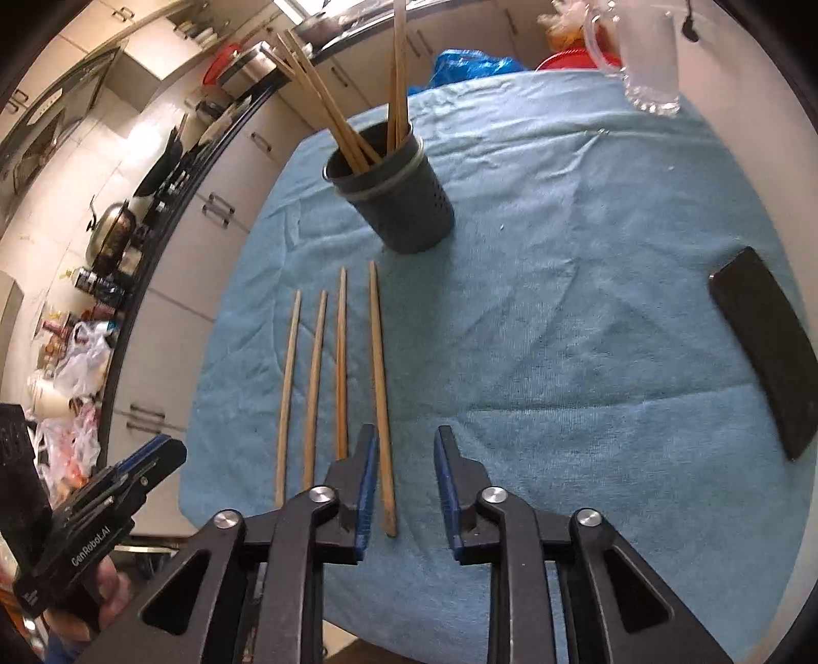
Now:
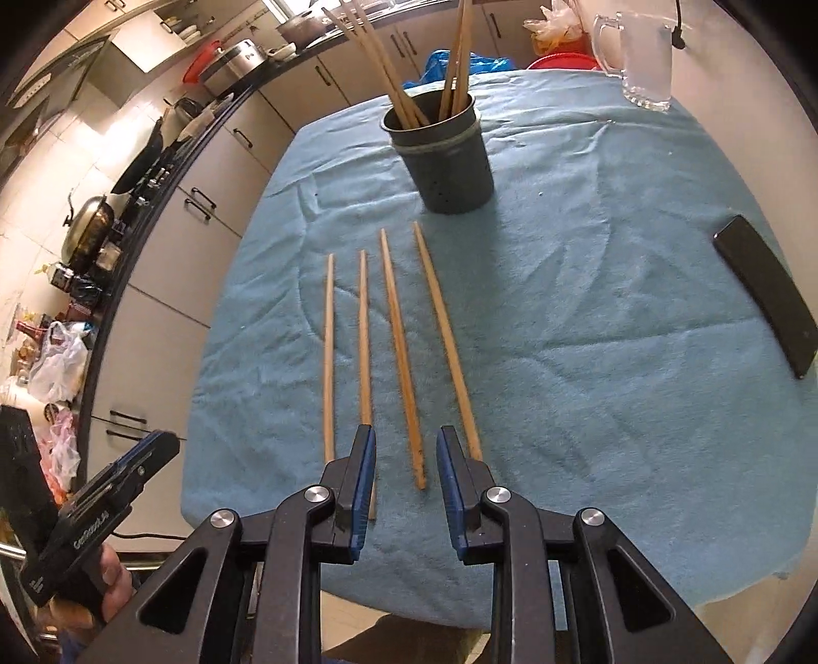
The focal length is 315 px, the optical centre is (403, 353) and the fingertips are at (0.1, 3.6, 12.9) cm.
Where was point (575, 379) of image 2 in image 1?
[495, 447]
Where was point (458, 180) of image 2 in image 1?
[405, 220]
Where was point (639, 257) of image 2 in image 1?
[602, 307]
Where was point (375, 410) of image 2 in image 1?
[316, 449]
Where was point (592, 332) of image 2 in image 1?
[524, 397]
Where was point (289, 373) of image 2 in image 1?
[259, 402]
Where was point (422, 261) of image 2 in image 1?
[370, 305]
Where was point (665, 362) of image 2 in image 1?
[607, 439]
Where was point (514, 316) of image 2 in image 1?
[445, 372]
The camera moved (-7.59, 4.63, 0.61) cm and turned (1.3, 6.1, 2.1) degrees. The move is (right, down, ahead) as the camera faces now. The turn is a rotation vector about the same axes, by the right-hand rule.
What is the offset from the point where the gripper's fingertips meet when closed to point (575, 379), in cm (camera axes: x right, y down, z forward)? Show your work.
Match in image 1: (495, 447)
Lens distortion: too large to triangulate
Estimated depth ≈ 19.1 cm
Right of the camera ≈ 11.8 cm
Down from the camera ≈ 1.8 cm
Offset = (right, down, depth) - fingertips = (11.8, 1.8, 19.1) - (0.1, 3.6, 12.9) = (11.7, -1.8, 6.2) cm
Between the fingers? no
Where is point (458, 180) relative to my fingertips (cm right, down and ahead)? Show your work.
Match in image 1: (405, 220)
Lens distortion: too large to triangulate
Estimated depth ≈ 23.4 cm
Right of the camera ≈ 4.6 cm
Down from the camera ≈ -14.6 cm
Offset = (right, down, depth) - fingertips = (4.6, -14.6, 23.4) - (0.1, 3.6, 12.9) = (4.5, -18.2, 10.5) cm
Between the fingers? no
